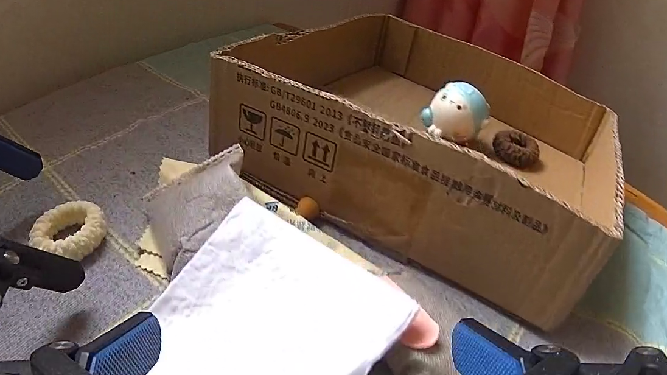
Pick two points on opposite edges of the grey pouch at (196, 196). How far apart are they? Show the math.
Physical span ≈ 7.0 cm
Endpoints: (156, 242), (240, 148)
Span in the image = sqrt((240 - 156)^2 + (242 - 148)^2) = 126 px
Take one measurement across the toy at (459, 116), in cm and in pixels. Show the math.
Physical span ≈ 4.4 cm
Endpoints: (434, 95), (478, 132)
Span in the image = sqrt((478 - 434)^2 + (132 - 95)^2) = 57 px
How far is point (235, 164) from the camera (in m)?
0.241
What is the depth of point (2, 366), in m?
0.085
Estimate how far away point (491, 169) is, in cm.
19.7
